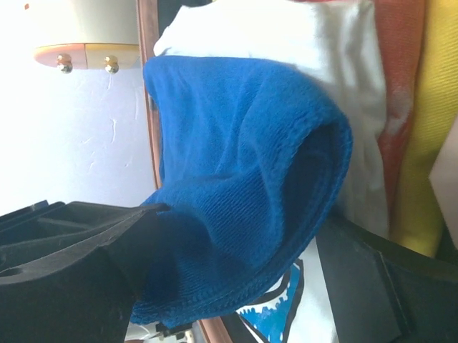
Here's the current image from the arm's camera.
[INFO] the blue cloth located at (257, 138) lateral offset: right: 8 mm
